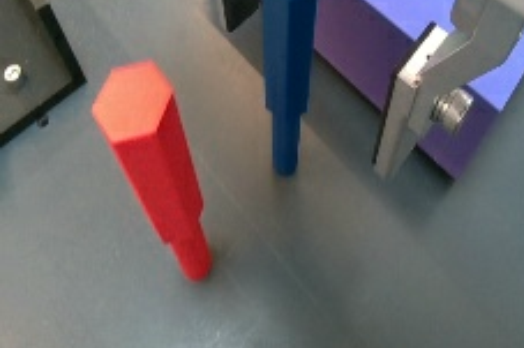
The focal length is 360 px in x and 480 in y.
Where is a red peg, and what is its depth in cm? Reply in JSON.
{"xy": [137, 109], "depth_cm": 10.0}
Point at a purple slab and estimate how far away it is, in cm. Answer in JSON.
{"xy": [375, 3], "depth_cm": 18.9}
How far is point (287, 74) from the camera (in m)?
0.147
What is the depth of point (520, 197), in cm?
20.7
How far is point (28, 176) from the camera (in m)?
0.202
